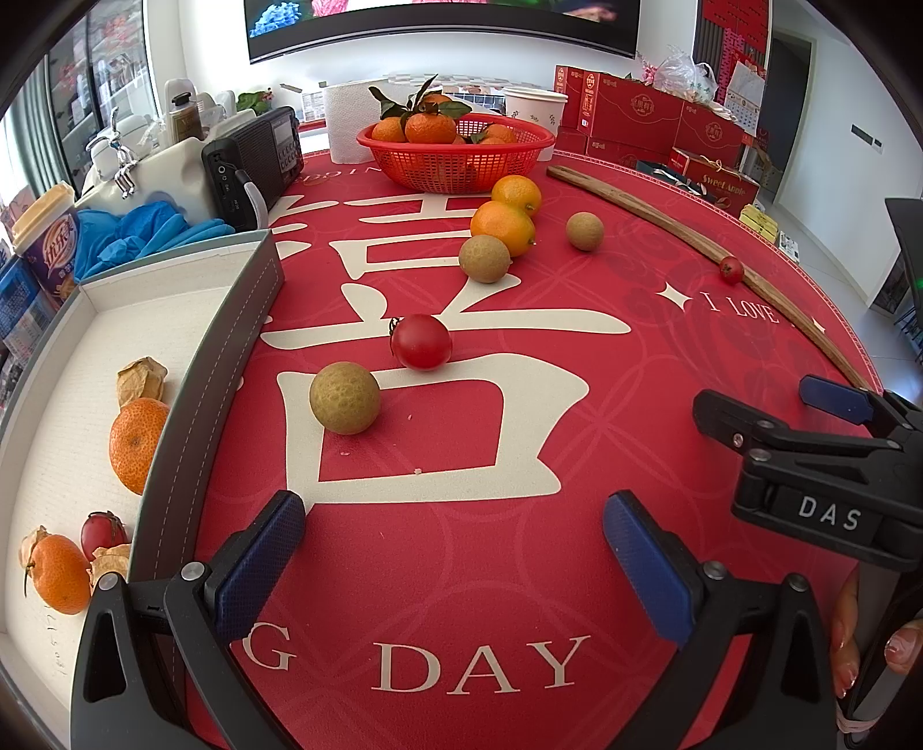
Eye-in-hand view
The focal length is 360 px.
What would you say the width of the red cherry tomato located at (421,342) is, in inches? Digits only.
0.9
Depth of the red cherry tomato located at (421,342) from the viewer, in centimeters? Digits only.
13.2
